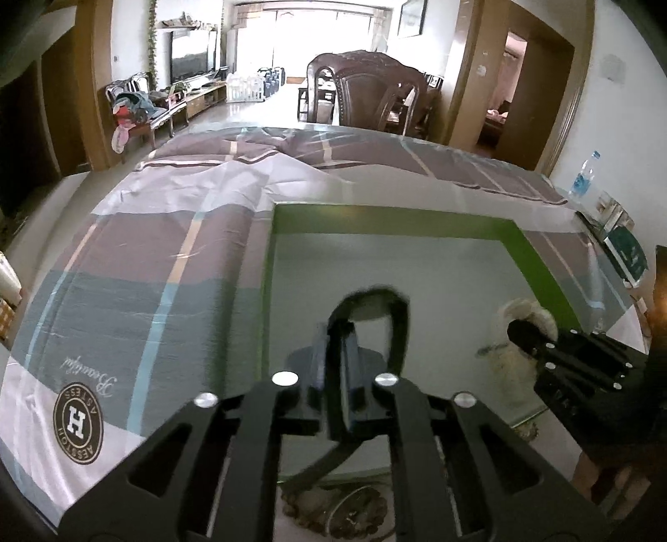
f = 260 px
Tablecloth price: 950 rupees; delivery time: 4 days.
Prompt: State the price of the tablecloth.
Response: 950 rupees

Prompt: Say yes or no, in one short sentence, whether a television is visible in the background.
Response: Yes, a television is visible in the background.

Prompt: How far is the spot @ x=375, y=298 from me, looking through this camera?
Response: 132 mm

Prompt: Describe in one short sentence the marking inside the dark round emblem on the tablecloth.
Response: The round emblem has a large white letter H in its centre.

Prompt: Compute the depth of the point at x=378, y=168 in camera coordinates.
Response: 422 mm

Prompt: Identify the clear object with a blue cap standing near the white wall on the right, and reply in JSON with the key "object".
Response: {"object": "plastic bottle"}

